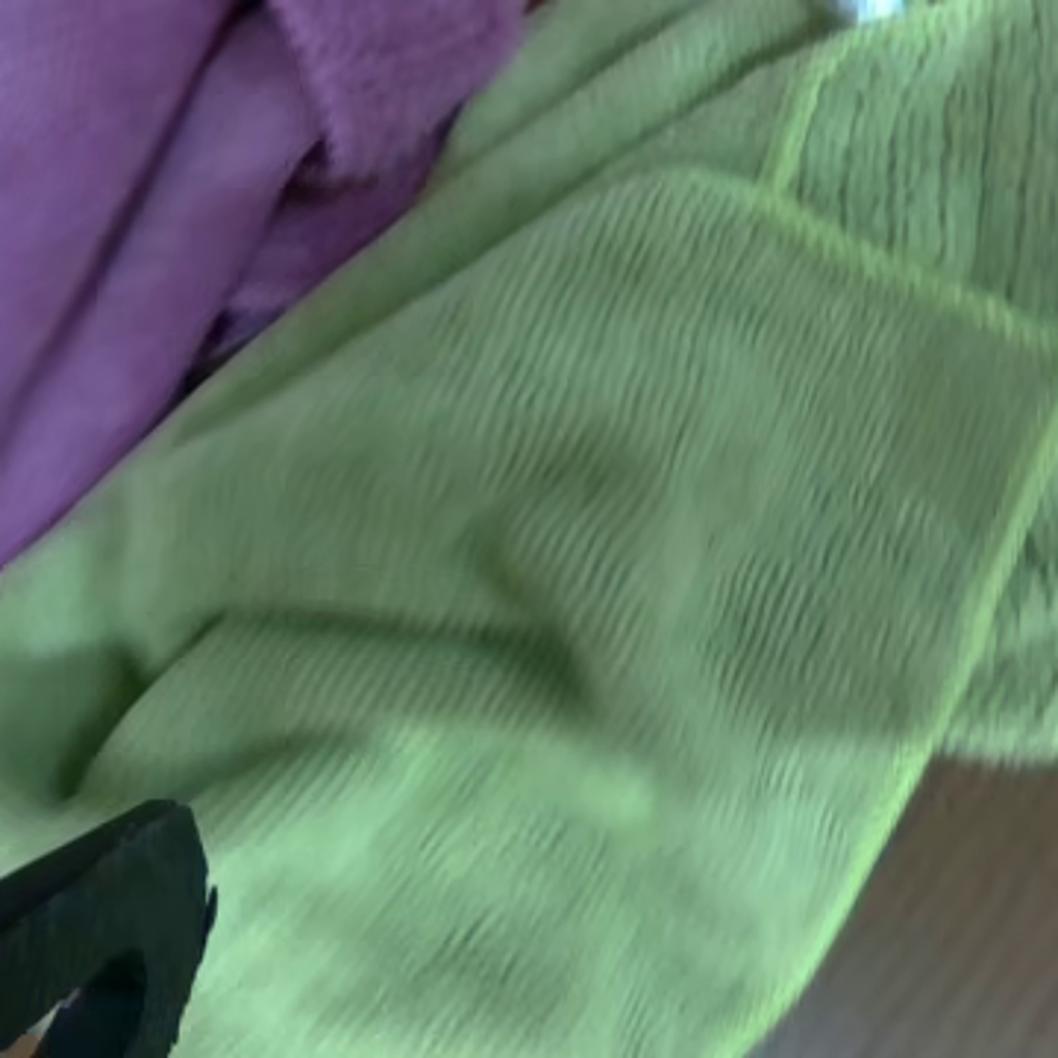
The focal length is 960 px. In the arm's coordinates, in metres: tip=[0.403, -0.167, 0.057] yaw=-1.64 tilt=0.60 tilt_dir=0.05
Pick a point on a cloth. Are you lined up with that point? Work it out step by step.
Cloth: at (639, 530)
Going straight down, the gripper lands at: (679, 809)
Gap right in the image ~ -0.005 m
Gap up in the image ~ 0.041 m
Image right, in the arm's axes = (cos(yaw), sin(yaw)) = (cos(-1.64), sin(-1.64)) = (-0.069, -0.998)
Image up, in the arm's axes = (-sin(yaw), cos(yaw)) = (0.998, -0.069)
Move = gap right * image right + gap up * image up = -0.005 * (-0.069, -0.998) + 0.041 * (0.998, -0.069) = (0.041, 0.002) m
Goal = tip + move = (0.403, -0.167) + (0.041, 0.002) = (0.444, -0.165) m
Distance to move = sqrt(0.041**2 + 0.002**2) = 0.041 m
Lined up (within 0.02 m)? 0.041 >= 0.02, so no
